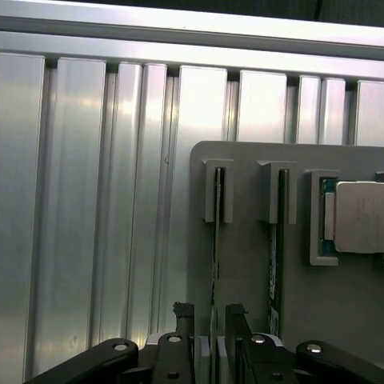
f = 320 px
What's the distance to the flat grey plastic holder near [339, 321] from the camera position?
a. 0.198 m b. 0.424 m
a
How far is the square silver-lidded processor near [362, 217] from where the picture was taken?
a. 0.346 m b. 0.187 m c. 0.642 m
b
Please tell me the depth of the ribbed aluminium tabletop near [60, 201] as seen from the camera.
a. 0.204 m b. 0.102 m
a
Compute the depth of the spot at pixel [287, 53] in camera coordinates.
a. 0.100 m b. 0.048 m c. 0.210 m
c
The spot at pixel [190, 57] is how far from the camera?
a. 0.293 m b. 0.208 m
b
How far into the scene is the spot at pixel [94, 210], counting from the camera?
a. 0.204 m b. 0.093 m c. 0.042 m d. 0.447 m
a
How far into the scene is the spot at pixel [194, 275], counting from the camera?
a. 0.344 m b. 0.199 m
b
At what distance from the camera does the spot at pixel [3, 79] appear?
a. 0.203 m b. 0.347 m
a
